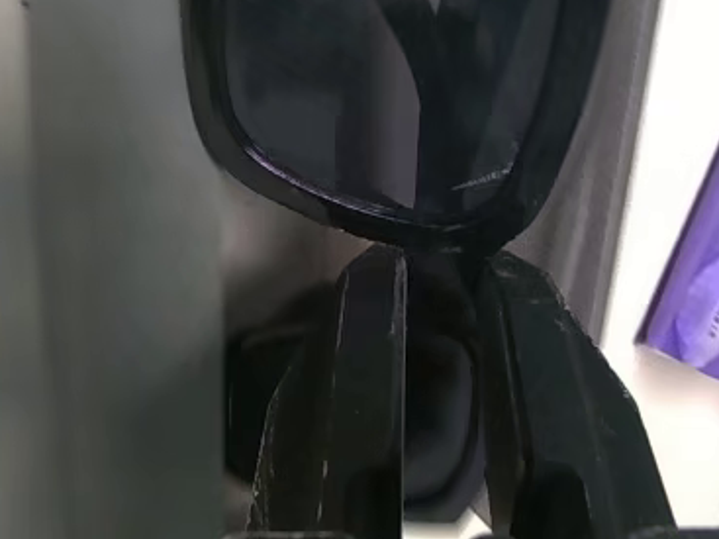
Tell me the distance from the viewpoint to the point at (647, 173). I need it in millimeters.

Depth: 227 millimeters.

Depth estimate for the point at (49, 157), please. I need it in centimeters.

Around 11.3 centimeters.

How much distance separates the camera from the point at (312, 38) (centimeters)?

About 10.3 centimeters.

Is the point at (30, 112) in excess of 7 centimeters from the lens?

yes

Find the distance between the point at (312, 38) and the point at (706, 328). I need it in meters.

Straight line: 0.181 meters.

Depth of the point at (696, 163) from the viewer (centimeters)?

24.2 centimeters.

